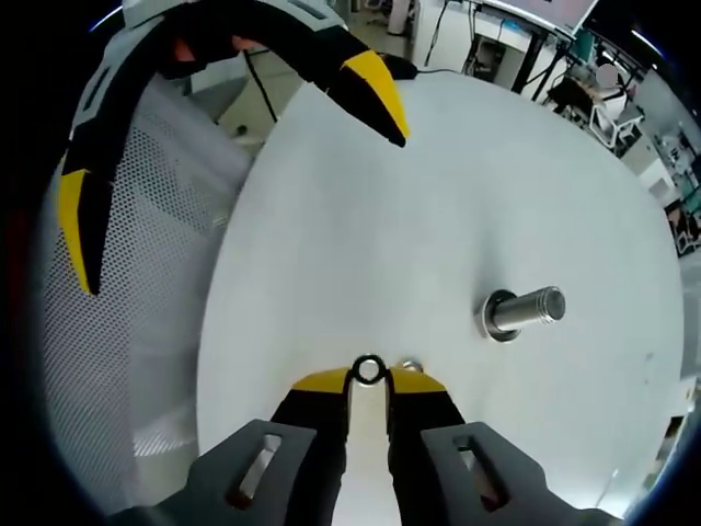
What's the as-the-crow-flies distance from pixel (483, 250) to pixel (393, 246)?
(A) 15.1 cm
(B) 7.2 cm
(B) 7.2 cm
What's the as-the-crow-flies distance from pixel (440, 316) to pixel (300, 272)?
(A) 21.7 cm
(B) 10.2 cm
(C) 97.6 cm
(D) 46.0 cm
(B) 10.2 cm
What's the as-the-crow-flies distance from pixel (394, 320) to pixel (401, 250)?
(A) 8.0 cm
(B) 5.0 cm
(B) 5.0 cm
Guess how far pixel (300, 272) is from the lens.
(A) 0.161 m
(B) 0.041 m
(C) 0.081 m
(A) 0.161 m
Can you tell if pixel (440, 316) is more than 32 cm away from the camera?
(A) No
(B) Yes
(A) No
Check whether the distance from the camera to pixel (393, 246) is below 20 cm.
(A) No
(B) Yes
(B) Yes
